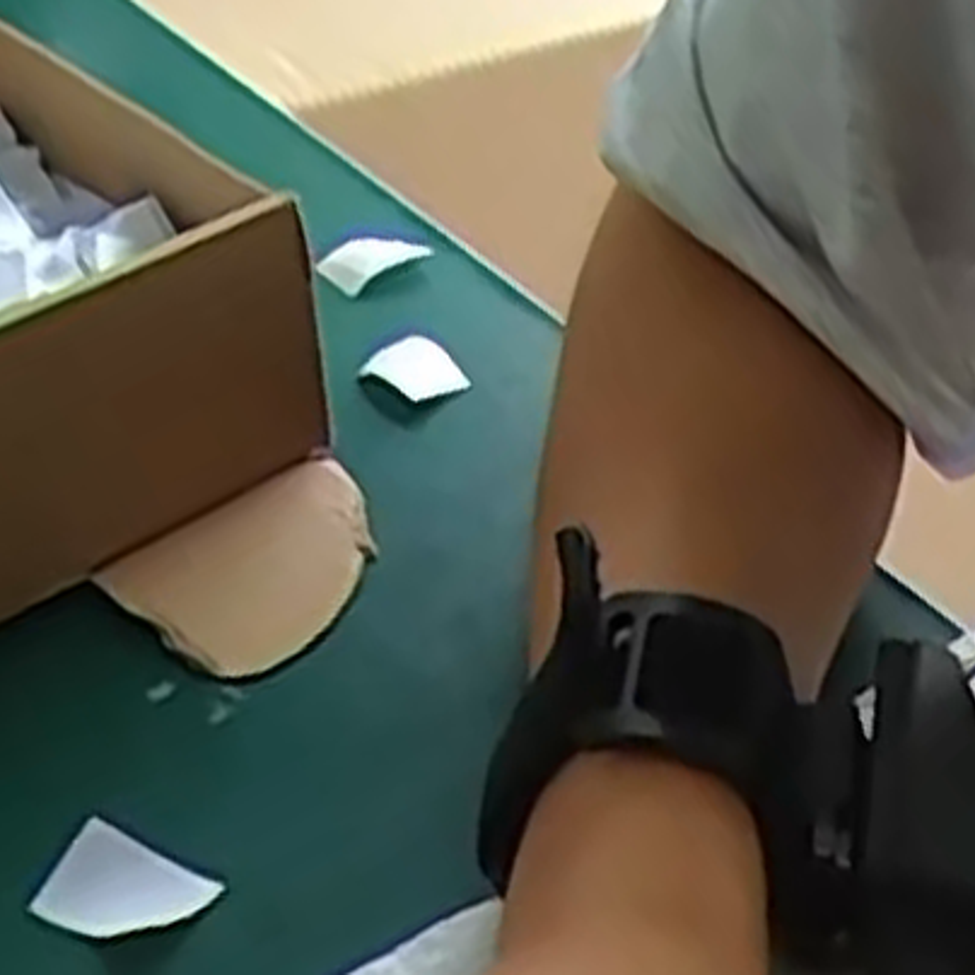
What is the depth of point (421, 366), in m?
0.466
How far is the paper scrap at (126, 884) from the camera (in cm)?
32.7
